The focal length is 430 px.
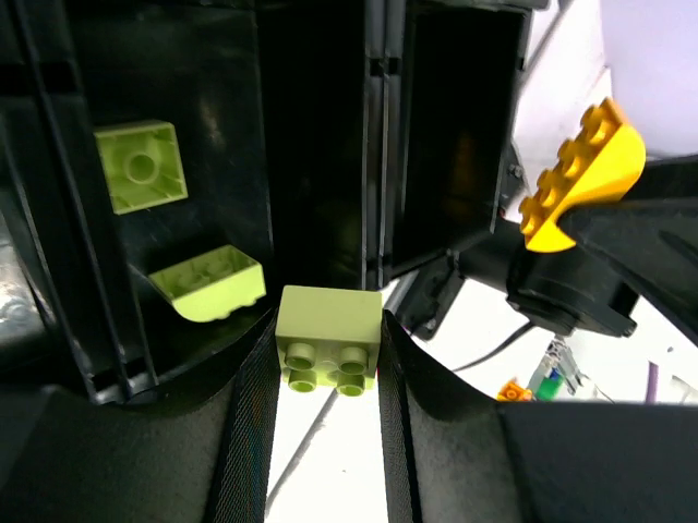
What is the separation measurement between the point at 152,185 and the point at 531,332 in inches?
25.16

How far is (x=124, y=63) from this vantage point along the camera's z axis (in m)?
0.17

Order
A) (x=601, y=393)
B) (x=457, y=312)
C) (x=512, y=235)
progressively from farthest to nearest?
(x=601, y=393), (x=457, y=312), (x=512, y=235)

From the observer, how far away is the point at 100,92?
173 millimetres

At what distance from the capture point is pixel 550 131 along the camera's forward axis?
0.46 m

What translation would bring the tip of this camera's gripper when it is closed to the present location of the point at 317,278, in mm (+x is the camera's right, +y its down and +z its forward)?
(-11, -10, 89)

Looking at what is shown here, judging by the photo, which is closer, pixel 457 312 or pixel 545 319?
pixel 545 319

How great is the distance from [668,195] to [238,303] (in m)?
0.20

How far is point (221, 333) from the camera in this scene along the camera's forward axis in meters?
0.21

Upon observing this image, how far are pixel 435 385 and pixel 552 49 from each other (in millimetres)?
435

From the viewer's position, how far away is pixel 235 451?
78 millimetres

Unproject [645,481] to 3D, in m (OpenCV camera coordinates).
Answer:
(0.021, 0.015, 0.030)

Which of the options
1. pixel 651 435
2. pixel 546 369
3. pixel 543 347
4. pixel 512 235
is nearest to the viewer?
pixel 651 435

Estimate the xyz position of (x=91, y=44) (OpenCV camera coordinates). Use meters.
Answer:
(-0.101, -0.086, 0.165)

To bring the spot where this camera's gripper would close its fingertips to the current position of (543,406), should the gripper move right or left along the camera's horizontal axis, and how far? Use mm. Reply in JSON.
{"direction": "right", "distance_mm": 21}

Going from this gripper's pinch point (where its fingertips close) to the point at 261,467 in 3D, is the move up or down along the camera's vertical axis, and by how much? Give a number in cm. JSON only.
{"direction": "down", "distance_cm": 3.2}

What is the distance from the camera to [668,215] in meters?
0.15

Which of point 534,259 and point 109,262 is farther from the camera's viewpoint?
point 534,259

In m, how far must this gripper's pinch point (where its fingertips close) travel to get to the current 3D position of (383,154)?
0.08

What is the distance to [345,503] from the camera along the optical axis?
441 millimetres

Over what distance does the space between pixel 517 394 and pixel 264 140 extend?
616 mm

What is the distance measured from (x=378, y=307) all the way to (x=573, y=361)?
837mm

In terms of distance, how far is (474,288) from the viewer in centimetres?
48.5

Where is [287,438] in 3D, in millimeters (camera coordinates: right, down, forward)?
(-47, 137, 334)

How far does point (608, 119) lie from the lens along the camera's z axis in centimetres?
15.5

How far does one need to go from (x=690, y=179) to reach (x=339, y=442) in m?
0.32
